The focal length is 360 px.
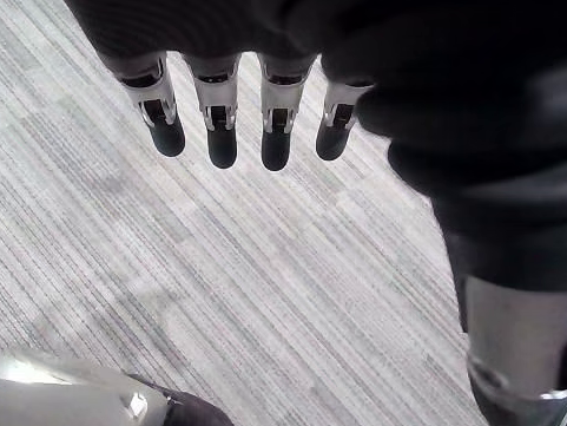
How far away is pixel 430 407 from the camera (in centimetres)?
57.0

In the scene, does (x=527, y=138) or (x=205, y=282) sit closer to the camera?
(x=527, y=138)

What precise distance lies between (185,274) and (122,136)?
10.59 inches

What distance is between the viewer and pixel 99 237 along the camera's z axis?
0.54 metres

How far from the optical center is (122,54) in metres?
0.09

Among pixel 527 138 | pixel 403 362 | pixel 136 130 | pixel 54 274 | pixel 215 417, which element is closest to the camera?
pixel 527 138

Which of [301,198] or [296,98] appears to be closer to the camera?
[296,98]

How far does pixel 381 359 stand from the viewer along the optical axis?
582 mm

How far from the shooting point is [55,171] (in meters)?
0.57

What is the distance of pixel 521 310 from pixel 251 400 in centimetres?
50.6

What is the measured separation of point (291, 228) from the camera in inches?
24.91

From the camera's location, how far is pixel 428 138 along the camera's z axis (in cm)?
6.8

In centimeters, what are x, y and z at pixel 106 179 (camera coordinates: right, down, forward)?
(-29.0, -5.4, 58.3)

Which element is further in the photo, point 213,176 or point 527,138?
point 213,176

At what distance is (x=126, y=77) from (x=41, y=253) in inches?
20.23

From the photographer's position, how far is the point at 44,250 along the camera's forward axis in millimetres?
514

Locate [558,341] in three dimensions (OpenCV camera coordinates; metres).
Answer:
(0.059, 0.028, 0.079)

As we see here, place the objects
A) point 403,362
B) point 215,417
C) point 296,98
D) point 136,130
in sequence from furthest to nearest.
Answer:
point 136,130 > point 403,362 > point 215,417 > point 296,98

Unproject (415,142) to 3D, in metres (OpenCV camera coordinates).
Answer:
(0.025, -0.013, 0.071)

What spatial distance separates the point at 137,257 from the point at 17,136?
0.928 feet

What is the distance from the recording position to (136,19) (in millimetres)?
80

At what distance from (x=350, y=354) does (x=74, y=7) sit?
1.913 feet

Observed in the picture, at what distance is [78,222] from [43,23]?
0.40 m
